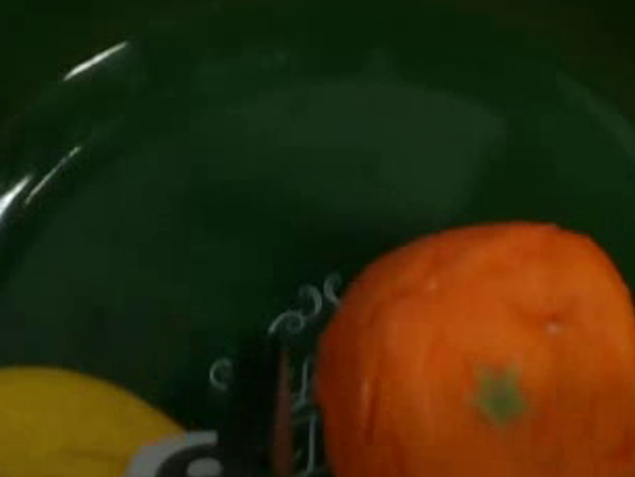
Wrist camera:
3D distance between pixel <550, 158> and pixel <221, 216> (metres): 0.063
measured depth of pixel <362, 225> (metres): 0.232
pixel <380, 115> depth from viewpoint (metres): 0.235
